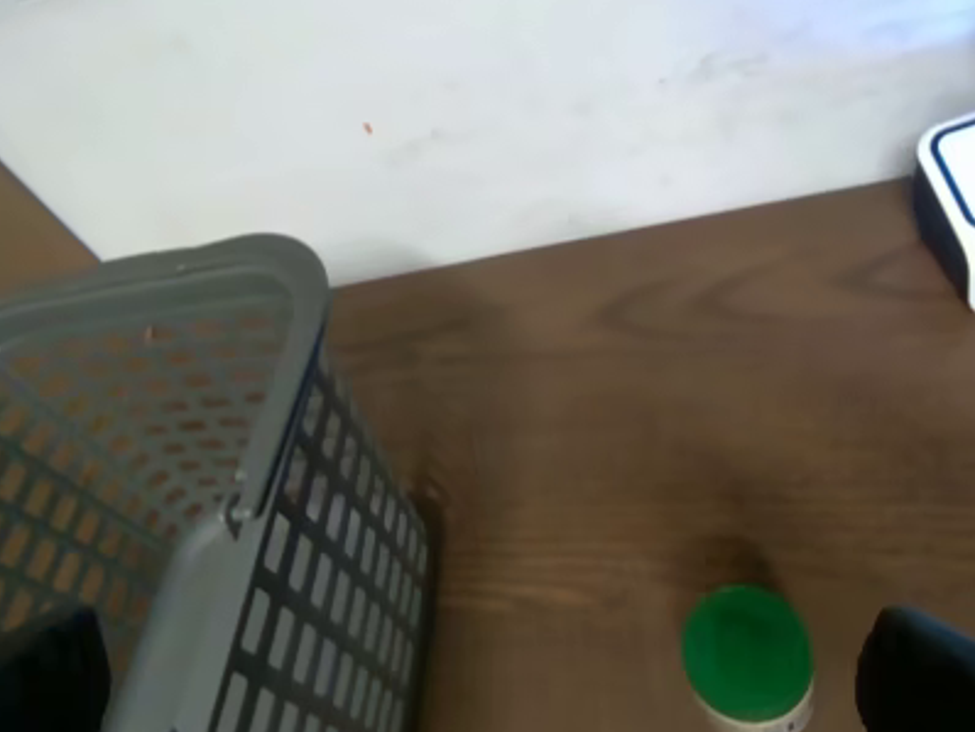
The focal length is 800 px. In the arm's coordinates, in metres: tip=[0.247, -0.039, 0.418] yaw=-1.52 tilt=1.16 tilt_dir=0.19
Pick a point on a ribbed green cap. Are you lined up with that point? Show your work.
Ribbed green cap: pixel (745, 635)
Spot straight below the gripper: below the picture
Gap right in the picture ≈ 0.037 m
Gap up in the picture ≈ 0.119 m
Picture right, in the arm's axes = (cos(yaw), sin(yaw)) = (cos(-1.52), sin(-1.52)) = (0.051, -0.999)
Picture up, in the arm's axes = (-sin(yaw), cos(yaw)) = (0.999, 0.051)
Move = gap right · picture right + gap up · picture up = 0.037 · (0.051, -0.999) + 0.119 · (0.999, 0.051) = (0.121, -0.031) m
New position = tip + move = (0.247, -0.039) + (0.121, -0.031) = (0.368, -0.070) m
Distance to move = √(0.121² + (-0.031)²) = 0.125 m
Lined up (within 0.02 m)? 0.125 ≥ 0.02, so no
